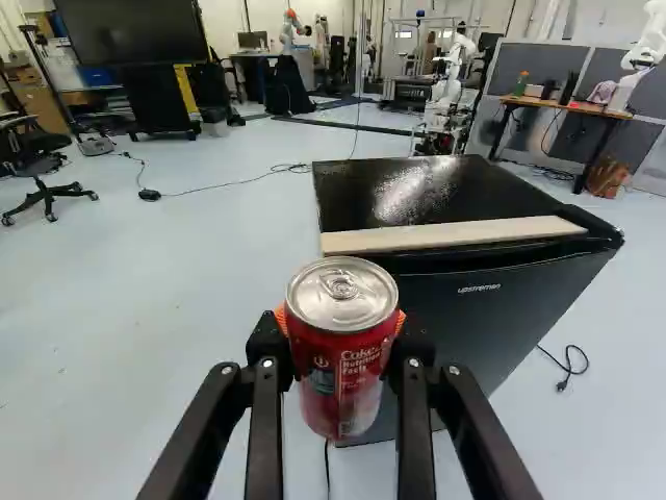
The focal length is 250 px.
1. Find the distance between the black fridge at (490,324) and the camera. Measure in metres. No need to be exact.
0.5 metres
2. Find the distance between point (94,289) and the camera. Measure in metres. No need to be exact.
1.3 metres
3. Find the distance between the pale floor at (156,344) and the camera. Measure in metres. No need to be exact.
1.1 metres
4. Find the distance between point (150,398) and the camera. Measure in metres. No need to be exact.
0.9 metres
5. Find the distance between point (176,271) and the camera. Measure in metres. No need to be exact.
1.5 metres
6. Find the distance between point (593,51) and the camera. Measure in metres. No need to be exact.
2.3 metres
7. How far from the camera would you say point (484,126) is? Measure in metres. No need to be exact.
3.1 metres
